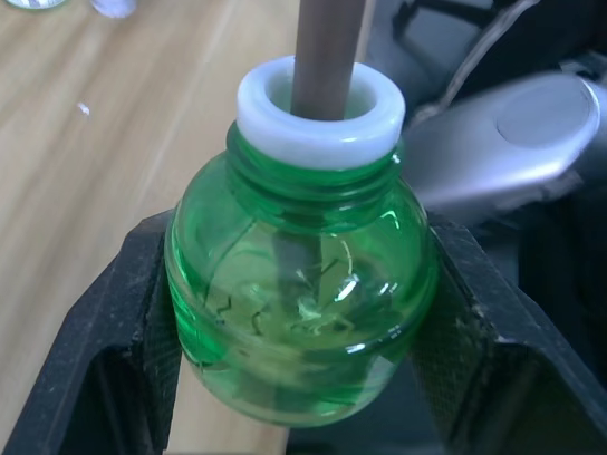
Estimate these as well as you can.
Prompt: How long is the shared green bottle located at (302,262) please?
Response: approx. 60 millimeters

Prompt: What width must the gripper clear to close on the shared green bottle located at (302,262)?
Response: approx. 42 millimeters

